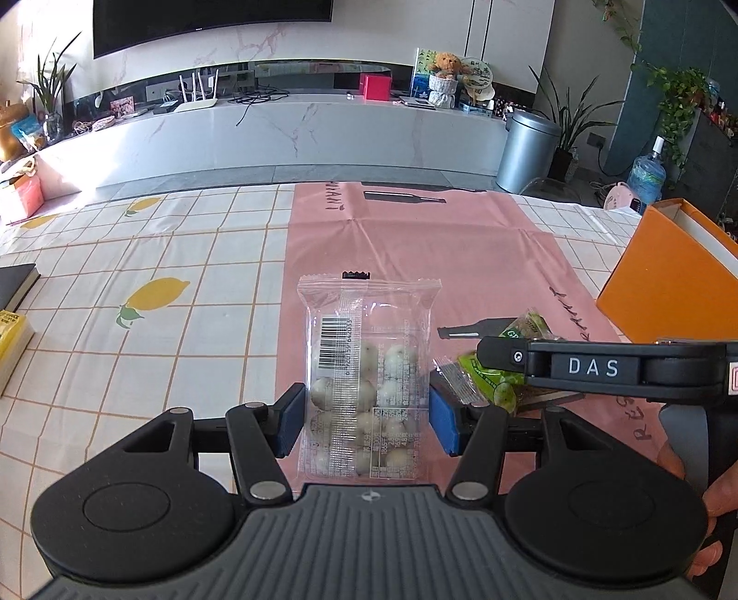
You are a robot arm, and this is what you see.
Work out whether point <384, 353> or the checked tablecloth at <138, 258> is the more distant one.
checked tablecloth at <138, 258>
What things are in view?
In view are a clear packet of round pale pieces, a green packet, a pink mat, a tablecloth with lemons on it, an orange box, a grey bin, a teddy bear, a water bottle, a white router and some plants.
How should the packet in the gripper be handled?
Grip it gently by its sides so the wrapper doesn't tear and the round pieces inside aren't crushed.
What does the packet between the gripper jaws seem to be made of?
It seems to be made of clear plastic film.
